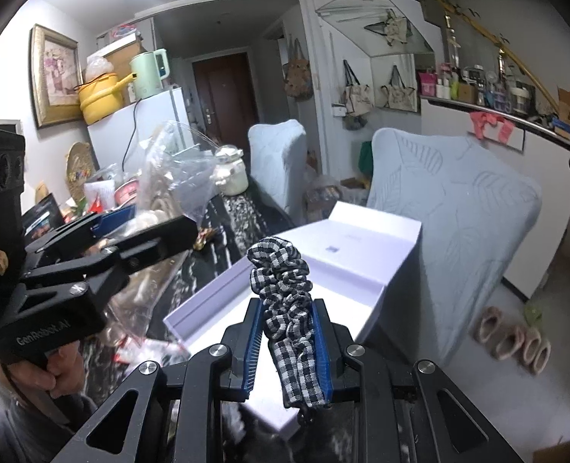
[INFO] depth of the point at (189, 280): 18 inches
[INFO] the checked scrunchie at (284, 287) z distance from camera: 4 inches
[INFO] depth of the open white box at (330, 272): 14 inches
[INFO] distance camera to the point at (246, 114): 139 inches
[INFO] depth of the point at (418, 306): 18 inches
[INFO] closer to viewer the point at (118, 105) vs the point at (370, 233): the point at (370, 233)
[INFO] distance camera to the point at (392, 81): 73 inches
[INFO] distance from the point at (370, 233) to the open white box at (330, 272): 7 inches
